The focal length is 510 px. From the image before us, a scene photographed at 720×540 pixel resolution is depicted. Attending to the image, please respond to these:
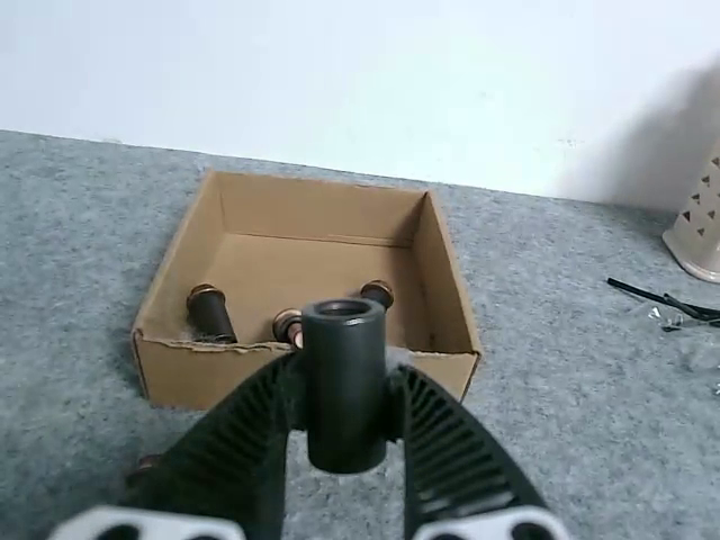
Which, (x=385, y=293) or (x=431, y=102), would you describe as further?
(x=431, y=102)

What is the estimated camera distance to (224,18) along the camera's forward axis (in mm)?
409

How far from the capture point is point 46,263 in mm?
308

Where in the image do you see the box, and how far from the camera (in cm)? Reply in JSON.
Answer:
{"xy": [191, 371], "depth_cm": 23.4}

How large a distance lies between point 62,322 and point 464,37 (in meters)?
0.355

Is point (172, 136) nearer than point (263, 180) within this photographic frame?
No

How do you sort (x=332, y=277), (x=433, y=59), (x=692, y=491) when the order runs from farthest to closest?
(x=433, y=59) > (x=332, y=277) > (x=692, y=491)

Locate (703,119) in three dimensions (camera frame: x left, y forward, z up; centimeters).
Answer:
(-29.9, 46.3, 13.7)

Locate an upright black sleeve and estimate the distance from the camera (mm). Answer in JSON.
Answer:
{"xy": [341, 336], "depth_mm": 114}

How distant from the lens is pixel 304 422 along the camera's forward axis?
0.121m

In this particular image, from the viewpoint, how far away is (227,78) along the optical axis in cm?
43.7

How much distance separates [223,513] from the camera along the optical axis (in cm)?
7.7

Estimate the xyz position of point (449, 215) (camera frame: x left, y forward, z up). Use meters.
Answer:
(-0.065, 0.441, 0.048)

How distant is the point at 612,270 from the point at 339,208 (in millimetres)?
228

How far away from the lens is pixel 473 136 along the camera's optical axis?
47.4cm

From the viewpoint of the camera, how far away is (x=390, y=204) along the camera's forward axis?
36.3cm

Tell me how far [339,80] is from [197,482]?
408mm

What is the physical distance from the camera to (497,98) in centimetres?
45.2

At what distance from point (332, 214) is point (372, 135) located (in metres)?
0.140
